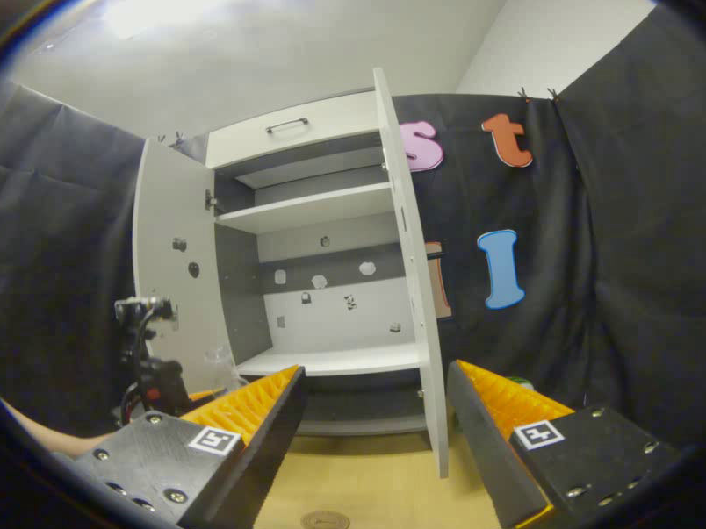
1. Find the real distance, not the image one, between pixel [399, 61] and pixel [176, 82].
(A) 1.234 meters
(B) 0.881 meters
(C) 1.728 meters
C
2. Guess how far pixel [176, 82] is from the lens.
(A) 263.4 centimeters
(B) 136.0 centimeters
B
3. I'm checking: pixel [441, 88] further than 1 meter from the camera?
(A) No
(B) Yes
B
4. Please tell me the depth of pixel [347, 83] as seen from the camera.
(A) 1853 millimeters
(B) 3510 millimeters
A
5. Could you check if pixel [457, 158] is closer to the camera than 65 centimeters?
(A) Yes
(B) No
B
